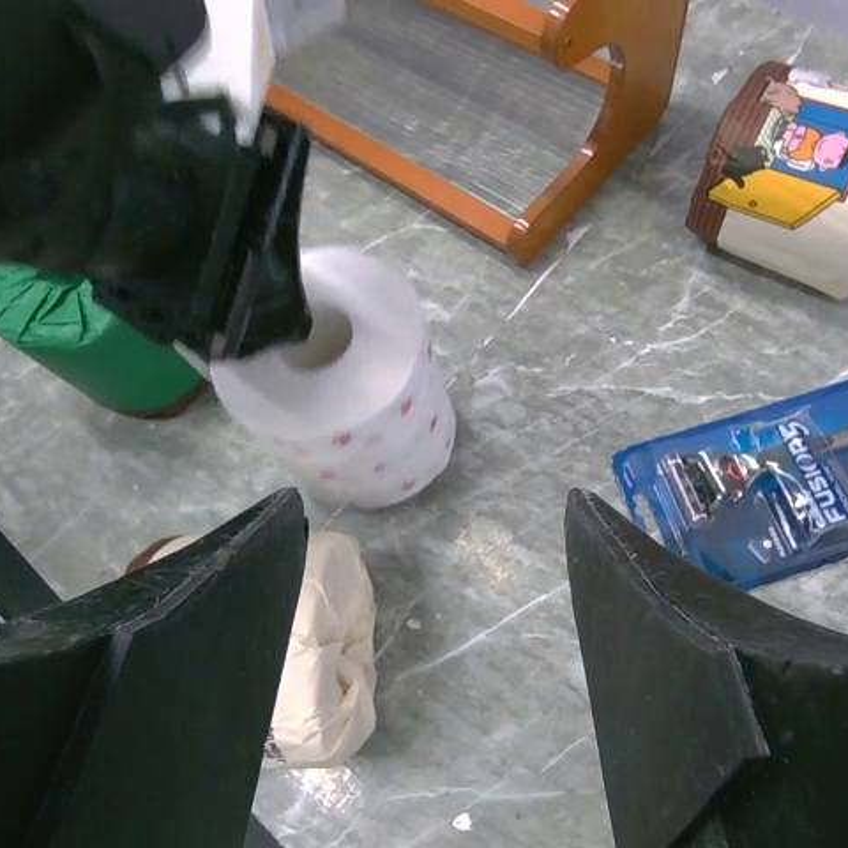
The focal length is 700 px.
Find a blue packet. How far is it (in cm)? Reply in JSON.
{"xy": [799, 484], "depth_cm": 39.1}
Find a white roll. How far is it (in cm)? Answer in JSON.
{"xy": [350, 405], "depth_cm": 32.6}
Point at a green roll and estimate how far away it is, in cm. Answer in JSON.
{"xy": [48, 317], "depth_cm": 39.4}
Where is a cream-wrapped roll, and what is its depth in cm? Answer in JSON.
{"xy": [818, 158], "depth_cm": 39.0}
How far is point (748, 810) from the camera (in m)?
0.060
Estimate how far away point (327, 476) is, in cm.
36.2
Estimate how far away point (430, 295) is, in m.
0.503
